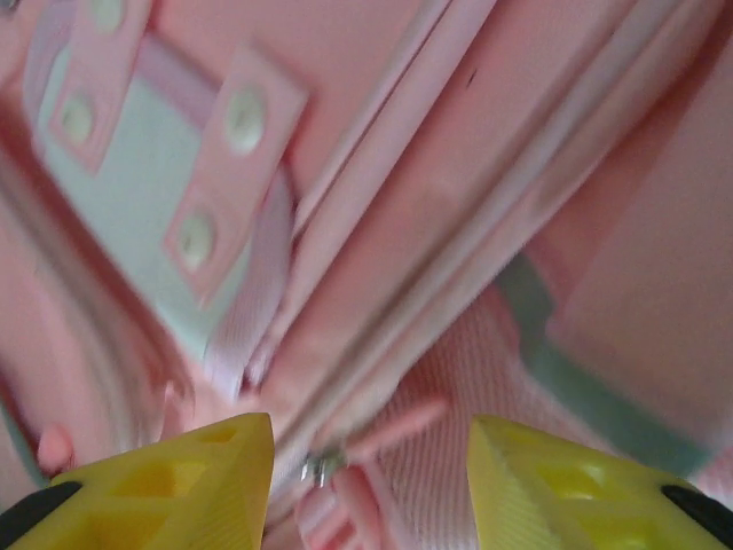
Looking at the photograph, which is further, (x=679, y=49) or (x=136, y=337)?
(x=136, y=337)

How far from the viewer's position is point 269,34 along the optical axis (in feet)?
0.308

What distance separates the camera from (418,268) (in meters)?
0.093

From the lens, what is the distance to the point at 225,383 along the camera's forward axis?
12.2 centimetres

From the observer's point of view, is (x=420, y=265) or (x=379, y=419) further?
(x=379, y=419)

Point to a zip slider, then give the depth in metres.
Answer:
(315, 468), 0.125 metres

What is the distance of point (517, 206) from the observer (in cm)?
8.4

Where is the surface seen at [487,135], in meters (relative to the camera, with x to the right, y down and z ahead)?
(0.022, -0.025, 0.081)

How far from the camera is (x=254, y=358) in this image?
116 mm

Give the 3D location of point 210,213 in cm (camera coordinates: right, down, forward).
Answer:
(-3.8, -1.5, 11.1)

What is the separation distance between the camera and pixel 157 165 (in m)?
0.118

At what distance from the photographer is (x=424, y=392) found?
11.3 centimetres

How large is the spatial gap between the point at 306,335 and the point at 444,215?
0.046 metres

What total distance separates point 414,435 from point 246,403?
0.153ft

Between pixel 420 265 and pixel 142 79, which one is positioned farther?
pixel 142 79

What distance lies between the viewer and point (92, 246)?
0.468ft

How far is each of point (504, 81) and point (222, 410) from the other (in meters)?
0.110

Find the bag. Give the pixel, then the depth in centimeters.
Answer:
(401,138), 8.7 centimeters
